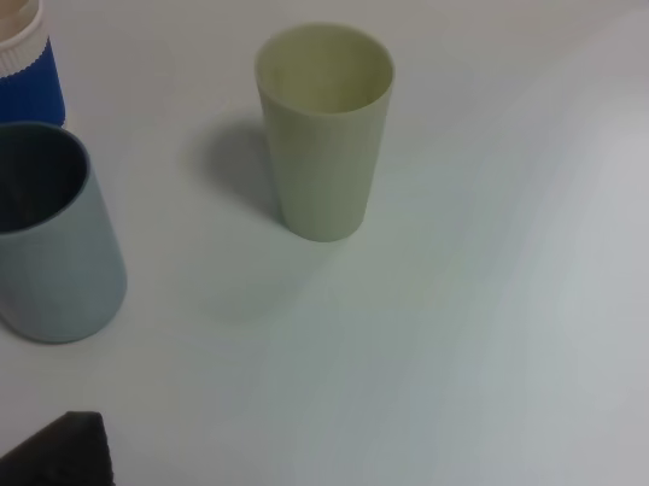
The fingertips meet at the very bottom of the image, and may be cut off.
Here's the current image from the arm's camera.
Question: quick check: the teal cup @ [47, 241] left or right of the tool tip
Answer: left

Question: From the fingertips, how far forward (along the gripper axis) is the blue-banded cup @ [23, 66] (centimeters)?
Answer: 33.5 cm

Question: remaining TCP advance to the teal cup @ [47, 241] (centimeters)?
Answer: 20.5 cm

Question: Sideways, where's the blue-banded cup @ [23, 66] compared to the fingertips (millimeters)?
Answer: 207 mm left

